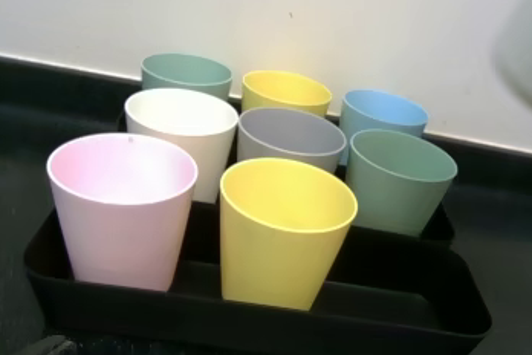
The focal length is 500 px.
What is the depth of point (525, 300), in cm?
38.9
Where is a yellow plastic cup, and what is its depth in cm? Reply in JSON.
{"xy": [288, 202], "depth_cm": 31.0}
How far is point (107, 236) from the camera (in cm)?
24.6
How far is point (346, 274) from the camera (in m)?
0.35
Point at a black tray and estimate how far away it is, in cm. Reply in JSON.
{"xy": [416, 294], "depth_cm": 36.0}
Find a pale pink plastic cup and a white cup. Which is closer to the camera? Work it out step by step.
Pale pink plastic cup: at (121, 175), depth ≈ 29.5 cm
White cup: at (185, 117), depth ≈ 36.2 cm
Depths: 29.5 < 36.2
Answer: pale pink plastic cup
